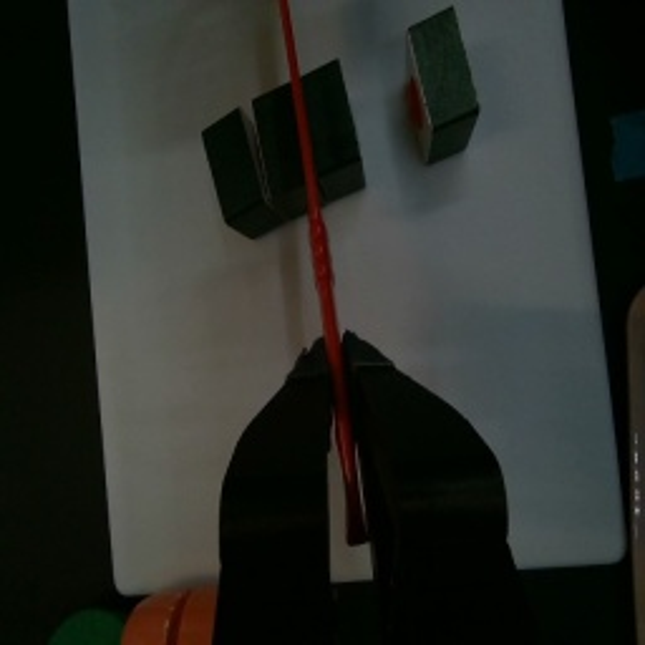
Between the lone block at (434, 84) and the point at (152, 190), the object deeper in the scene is the point at (152, 190).
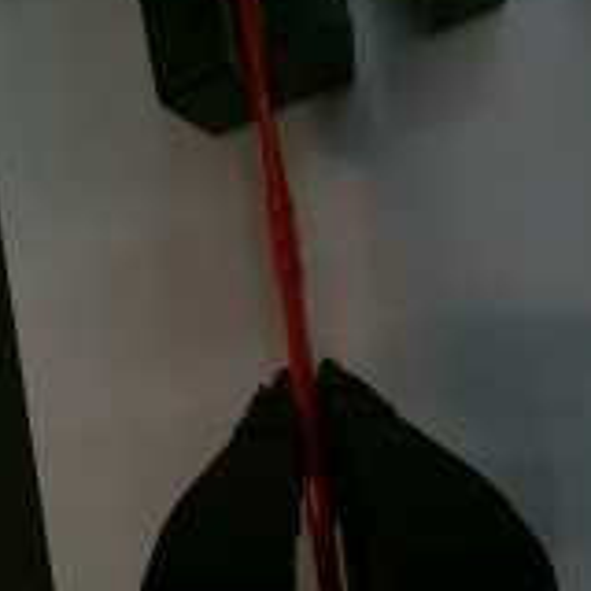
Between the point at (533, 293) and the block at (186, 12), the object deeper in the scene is the point at (533, 293).
